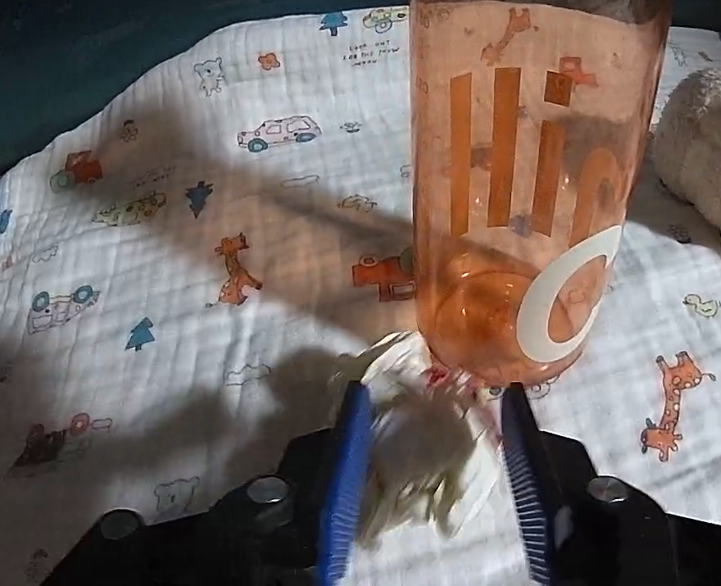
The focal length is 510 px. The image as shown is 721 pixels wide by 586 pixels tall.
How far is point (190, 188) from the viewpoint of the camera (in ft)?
0.970

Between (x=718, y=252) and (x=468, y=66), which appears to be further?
(x=718, y=252)

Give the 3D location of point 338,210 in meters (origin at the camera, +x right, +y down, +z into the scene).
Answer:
(-0.012, -0.044, 0.268)

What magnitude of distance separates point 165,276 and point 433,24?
0.197 metres

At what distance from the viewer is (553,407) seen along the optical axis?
0.178m

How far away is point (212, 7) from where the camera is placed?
293 millimetres

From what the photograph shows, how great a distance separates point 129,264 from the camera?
26.0 cm

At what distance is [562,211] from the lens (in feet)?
0.403

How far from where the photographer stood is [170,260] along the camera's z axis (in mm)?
258

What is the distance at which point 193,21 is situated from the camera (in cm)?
29.7

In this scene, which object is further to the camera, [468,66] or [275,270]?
[275,270]

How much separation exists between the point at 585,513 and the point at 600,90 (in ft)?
0.292

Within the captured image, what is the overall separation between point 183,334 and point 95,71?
0.740 feet

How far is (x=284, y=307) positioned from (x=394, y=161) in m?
0.118

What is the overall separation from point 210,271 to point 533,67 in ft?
0.636

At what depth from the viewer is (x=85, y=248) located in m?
0.271

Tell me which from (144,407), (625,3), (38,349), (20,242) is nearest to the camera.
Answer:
(625,3)

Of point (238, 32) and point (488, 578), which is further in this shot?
point (238, 32)

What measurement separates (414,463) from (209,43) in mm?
295

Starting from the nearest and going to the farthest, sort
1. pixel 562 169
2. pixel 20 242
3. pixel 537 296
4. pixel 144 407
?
1. pixel 562 169
2. pixel 537 296
3. pixel 144 407
4. pixel 20 242

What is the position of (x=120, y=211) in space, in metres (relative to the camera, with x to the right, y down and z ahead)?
(-0.152, -0.048, 0.289)

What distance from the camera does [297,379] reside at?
20.2 centimetres

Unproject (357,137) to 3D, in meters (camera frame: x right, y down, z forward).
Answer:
(-0.003, -0.099, 0.312)
